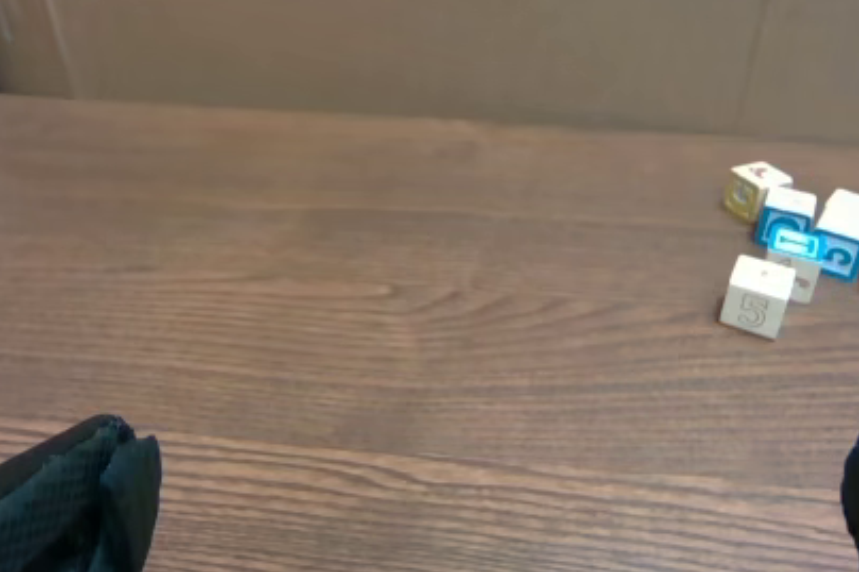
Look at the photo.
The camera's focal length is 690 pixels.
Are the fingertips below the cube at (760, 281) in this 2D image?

yes

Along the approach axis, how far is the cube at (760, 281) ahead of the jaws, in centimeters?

23.6 cm

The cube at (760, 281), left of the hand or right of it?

right

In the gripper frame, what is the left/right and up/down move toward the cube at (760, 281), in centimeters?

14.7 cm to the right and 11.9 cm down

